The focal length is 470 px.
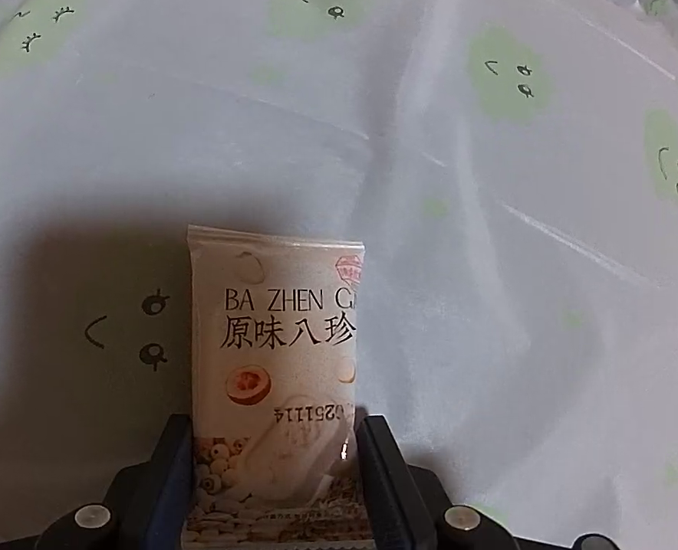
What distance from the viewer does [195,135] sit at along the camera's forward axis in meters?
0.15

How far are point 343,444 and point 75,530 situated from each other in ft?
0.20

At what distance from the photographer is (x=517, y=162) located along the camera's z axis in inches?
6.53

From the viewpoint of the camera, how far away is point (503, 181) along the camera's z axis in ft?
0.53

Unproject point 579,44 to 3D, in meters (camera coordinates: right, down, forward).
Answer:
(0.134, -0.125, 0.210)

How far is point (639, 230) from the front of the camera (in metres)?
0.17

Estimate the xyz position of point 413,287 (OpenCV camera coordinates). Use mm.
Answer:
(22, 4, 137)

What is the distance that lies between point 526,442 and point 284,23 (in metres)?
0.18

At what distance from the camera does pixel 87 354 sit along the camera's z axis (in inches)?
4.43

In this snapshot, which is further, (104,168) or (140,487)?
(104,168)

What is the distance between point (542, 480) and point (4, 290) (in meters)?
0.17

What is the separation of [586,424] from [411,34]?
0.537 feet

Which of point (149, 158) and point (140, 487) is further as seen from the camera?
point (149, 158)

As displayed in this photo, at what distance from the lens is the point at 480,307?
138 millimetres

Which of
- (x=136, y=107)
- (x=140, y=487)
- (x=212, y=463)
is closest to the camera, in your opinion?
(x=140, y=487)

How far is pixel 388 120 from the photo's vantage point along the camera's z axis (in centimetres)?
16.0

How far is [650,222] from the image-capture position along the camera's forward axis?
0.17 meters

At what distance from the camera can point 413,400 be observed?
12.3cm

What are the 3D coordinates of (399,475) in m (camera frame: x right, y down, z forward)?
(0.013, 0.040, 0.088)

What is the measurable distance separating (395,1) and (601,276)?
0.480ft

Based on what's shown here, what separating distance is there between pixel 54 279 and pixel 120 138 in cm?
5.3

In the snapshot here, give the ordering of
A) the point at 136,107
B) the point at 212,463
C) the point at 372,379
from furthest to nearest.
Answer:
the point at 136,107, the point at 372,379, the point at 212,463
